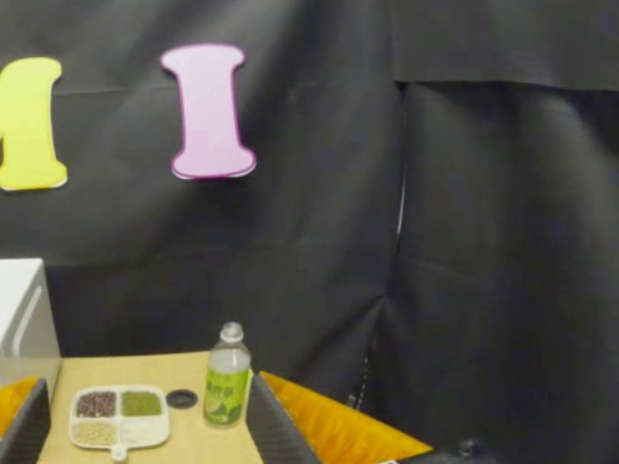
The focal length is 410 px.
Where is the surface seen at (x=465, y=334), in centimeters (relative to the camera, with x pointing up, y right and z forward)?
(-22.3, 34.4, 75.8)

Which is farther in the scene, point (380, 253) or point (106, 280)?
point (380, 253)

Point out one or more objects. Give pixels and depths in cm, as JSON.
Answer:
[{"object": "divided dish", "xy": [118, 417], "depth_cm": 50.7}, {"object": "green bottle", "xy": [226, 377], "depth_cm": 50.1}]

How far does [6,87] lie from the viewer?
0.563 meters

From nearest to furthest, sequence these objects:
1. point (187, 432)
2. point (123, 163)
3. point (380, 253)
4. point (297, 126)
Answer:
point (187, 432) < point (123, 163) < point (297, 126) < point (380, 253)

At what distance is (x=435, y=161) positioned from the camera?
0.820 meters

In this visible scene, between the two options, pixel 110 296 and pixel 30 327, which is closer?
pixel 30 327

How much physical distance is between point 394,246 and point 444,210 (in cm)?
19.5

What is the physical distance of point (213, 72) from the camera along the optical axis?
2.386 ft

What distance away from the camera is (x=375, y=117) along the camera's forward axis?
2.873ft

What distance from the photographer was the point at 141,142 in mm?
706

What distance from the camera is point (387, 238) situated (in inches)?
37.73

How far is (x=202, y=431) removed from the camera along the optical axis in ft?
1.727

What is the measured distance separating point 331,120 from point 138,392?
2.384ft

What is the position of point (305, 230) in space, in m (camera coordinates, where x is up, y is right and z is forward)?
(0.003, -0.008, 0.890)

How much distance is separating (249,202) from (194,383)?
42.5cm

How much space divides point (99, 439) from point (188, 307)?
41.9 centimetres

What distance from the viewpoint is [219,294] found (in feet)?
2.801
